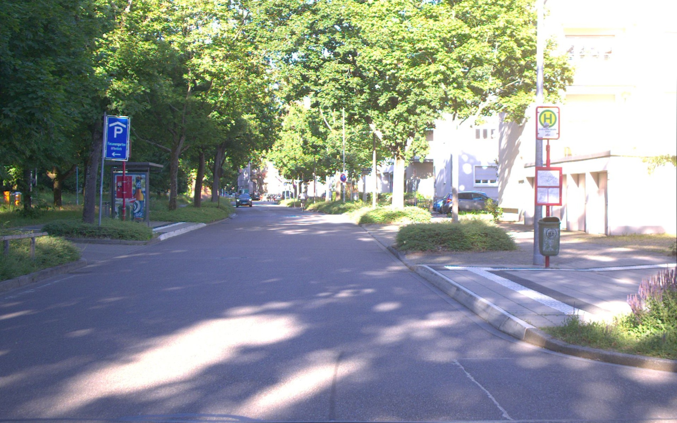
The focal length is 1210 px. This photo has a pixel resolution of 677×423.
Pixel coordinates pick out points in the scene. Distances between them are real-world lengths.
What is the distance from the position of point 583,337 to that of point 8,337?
5.87 m

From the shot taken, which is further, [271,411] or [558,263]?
[558,263]

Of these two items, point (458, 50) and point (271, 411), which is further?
point (458, 50)

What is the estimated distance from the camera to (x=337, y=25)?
51619 mm

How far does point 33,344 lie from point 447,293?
7.80 meters

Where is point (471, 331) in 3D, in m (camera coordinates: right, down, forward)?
(1.48, 1.34, 13.15)

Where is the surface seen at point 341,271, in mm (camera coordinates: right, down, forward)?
(100, 1209, 22650)

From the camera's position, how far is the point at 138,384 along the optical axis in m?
9.36

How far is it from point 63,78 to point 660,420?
17632 millimetres

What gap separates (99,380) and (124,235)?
25911 mm

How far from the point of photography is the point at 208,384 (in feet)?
31.2

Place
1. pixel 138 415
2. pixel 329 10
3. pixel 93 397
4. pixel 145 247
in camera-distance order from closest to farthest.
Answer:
1. pixel 138 415
2. pixel 93 397
3. pixel 145 247
4. pixel 329 10

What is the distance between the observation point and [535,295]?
16.0 metres

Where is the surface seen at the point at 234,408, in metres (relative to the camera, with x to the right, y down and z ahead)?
(-0.72, 1.41, 8.52)

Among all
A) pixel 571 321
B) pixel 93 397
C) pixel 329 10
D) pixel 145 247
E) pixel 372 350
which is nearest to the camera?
pixel 93 397

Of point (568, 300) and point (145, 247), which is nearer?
point (568, 300)

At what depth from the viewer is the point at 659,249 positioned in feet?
89.4

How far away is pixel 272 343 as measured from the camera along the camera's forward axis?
38.9 ft

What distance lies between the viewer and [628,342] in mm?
11243

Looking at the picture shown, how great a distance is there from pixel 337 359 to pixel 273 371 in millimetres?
906

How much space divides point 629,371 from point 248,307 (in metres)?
6.42

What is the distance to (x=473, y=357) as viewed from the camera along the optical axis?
11166 mm

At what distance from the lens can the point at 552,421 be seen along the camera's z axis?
8.09 meters
